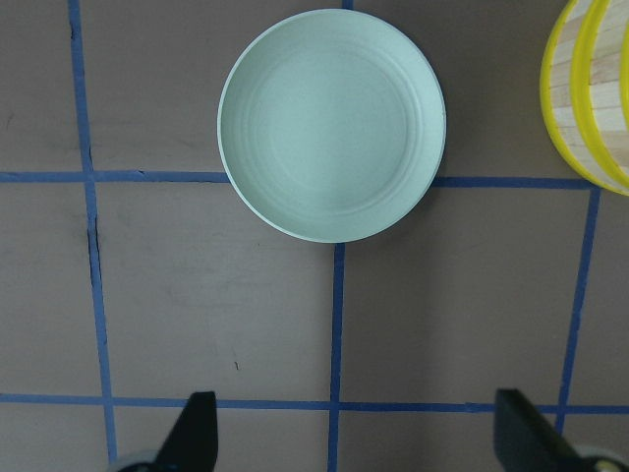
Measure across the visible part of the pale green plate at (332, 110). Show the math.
Physical size ~ 19.6 cm
Opposite edges: (218, 125), (444, 125)
Size in the image = 444 - 218 = 226 px
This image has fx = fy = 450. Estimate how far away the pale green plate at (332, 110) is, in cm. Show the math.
Depth = focal length * physical size / size in the image = 450 * 19.6 / 226 = 39.0 cm
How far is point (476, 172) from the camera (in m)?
0.43
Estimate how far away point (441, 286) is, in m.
0.45
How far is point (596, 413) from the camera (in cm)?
48.0
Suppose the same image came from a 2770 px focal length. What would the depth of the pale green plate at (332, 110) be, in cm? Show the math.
Depth = focal length * physical size / size in the image = 2770 * 19.6 / 226 = 240.2 cm
